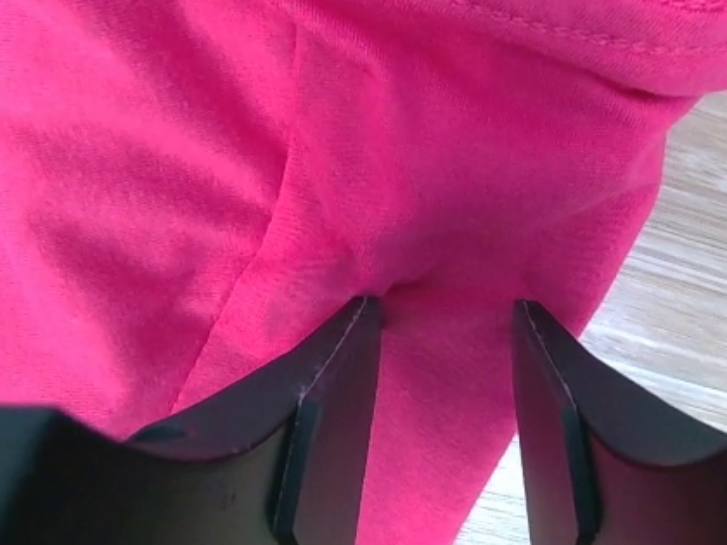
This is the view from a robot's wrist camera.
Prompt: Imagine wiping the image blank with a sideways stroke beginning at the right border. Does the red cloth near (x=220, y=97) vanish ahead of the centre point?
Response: no

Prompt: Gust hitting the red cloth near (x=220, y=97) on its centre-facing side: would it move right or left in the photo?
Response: left

